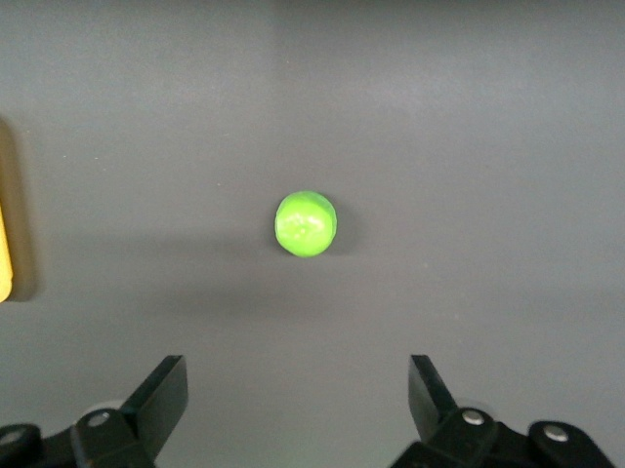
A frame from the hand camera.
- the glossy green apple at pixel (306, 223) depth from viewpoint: 429 mm.
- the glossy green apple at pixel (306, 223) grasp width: 74 mm.
